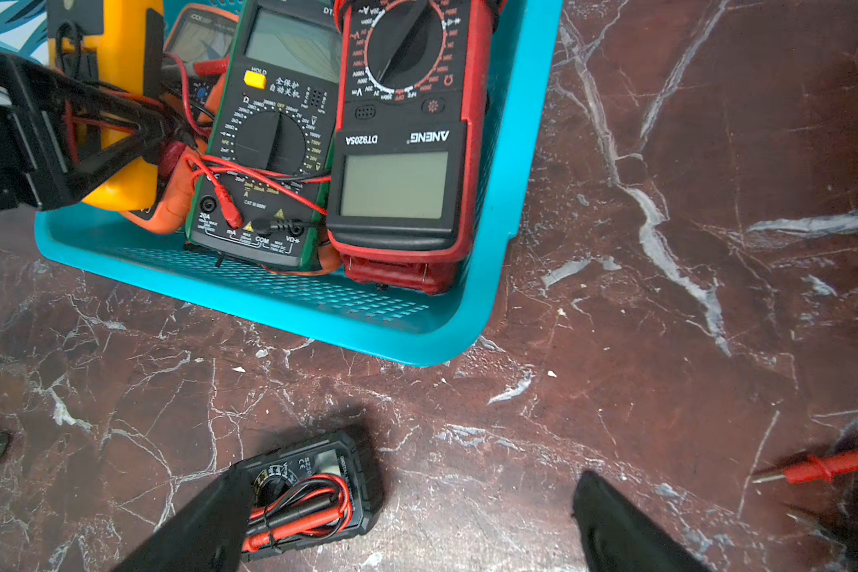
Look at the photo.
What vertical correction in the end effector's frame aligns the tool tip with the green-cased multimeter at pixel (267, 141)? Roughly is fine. The up/down move of the end effector in its own frame that lines it up with the green-cased multimeter at pixel (267, 141) is 7 cm up.
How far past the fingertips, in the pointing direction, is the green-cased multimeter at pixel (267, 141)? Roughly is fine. About 17 cm along the axis.
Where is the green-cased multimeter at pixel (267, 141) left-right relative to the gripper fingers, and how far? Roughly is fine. For the green-cased multimeter at pixel (267, 141): 9 cm left.
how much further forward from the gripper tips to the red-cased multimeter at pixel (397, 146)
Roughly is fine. Still 14 cm.
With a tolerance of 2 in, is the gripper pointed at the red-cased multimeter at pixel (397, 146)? no
